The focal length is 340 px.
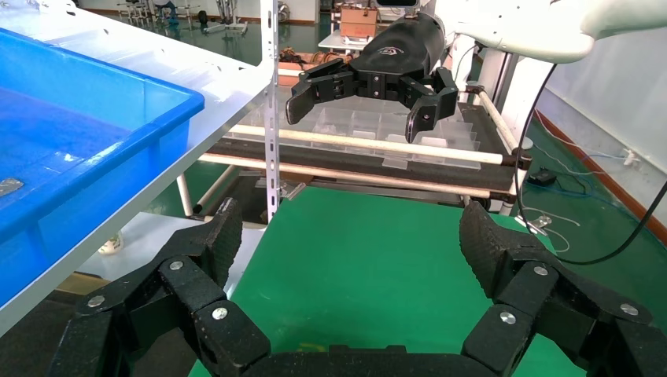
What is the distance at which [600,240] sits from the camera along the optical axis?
200.6 cm

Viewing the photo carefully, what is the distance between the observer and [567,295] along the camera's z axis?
0.10 metres

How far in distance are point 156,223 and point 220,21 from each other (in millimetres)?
4786

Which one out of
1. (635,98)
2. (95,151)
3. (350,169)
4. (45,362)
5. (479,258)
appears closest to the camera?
(479,258)

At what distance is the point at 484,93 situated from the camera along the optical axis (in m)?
1.41

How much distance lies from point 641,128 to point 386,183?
236.0cm

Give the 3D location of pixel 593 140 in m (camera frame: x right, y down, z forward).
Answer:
(2.065, -0.413, 2.701)

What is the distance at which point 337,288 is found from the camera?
0.59 meters

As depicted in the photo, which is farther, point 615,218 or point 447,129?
point 615,218

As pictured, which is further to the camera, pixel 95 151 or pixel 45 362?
pixel 45 362

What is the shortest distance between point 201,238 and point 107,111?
1.281ft

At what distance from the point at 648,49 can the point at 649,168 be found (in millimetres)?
819

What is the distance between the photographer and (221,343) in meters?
0.08

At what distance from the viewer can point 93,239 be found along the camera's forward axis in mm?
265

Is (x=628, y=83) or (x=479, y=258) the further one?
(x=628, y=83)

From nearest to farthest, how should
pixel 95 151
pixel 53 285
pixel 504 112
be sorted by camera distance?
pixel 53 285 → pixel 95 151 → pixel 504 112

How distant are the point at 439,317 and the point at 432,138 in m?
0.67

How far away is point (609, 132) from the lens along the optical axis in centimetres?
253.0

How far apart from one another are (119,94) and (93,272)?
0.49 m

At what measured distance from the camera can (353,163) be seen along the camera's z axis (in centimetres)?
102.2

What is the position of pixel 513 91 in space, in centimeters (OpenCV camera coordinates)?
(82.5, -46.8, 156.8)

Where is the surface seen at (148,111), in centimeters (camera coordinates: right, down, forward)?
(-21.7, -9.4, 39.7)

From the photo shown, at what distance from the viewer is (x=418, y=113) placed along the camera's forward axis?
10.73 inches
